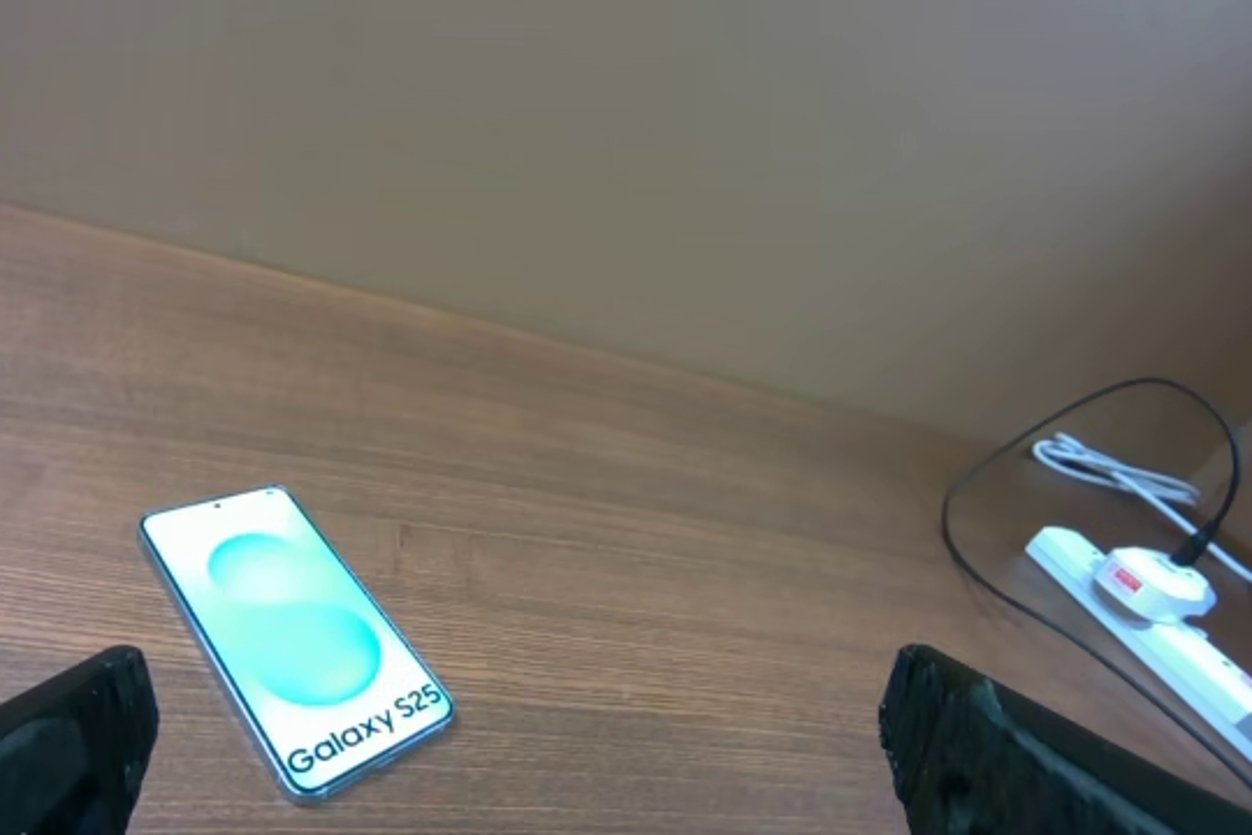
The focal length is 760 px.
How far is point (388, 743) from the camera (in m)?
0.27
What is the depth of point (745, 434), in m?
0.62
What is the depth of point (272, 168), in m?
0.55
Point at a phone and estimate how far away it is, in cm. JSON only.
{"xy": [341, 696], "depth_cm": 27.8}
